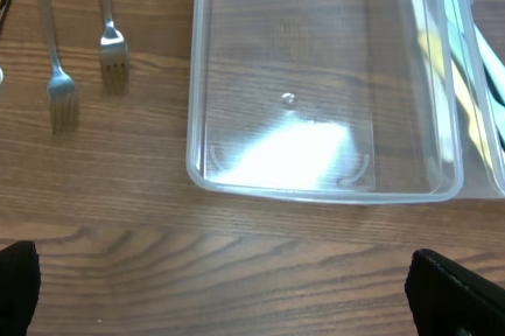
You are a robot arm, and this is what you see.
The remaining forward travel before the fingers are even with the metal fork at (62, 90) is 0.247 m.
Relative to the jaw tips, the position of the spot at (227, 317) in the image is lower.
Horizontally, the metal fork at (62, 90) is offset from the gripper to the left.
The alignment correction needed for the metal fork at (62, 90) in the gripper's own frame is 0.146 m left and 0.047 m down.
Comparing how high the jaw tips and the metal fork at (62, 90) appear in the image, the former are lower.
